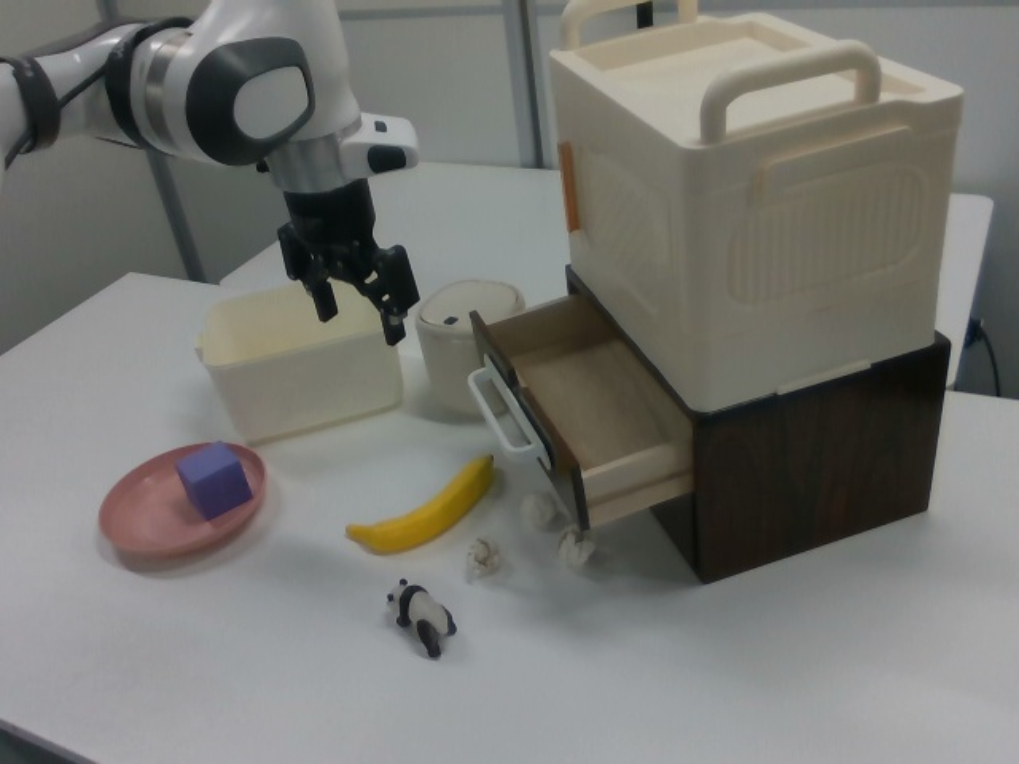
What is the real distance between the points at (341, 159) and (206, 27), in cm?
14.9
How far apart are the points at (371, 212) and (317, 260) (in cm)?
7.2
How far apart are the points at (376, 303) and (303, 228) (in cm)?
9.6
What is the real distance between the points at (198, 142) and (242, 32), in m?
0.087
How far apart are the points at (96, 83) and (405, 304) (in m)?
0.307
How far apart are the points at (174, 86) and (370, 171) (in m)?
0.183
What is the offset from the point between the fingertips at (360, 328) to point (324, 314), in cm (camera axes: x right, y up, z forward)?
-3.9, 1.5, 1.4
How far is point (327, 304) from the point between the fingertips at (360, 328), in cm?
4.5
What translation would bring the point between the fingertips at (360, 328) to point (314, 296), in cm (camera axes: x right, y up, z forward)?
-4.5, 3.1, -0.4
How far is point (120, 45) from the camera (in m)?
0.726
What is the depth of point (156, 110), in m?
0.703
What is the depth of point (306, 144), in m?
0.789
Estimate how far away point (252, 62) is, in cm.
69.6
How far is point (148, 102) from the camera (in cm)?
70.5
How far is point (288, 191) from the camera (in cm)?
85.1
